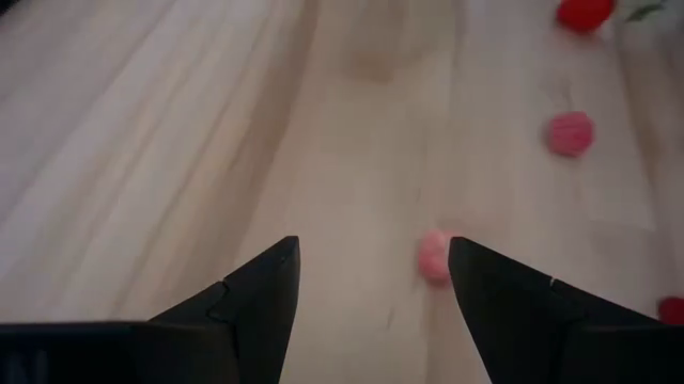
From where this photo was taken, how far away is the spot at x=22, y=232?
The spot at x=22, y=232 sits about 198 millimetres away.

Can you estimate how far the spot at x=160, y=221 is from the spot at x=52, y=228?
Close to 62 millimetres.

Find the depth of the spot at x=534, y=196.
217 millimetres from the camera.

300 millimetres: is the spot at x=52, y=228 farther than that from the camera? Yes or no?
No.

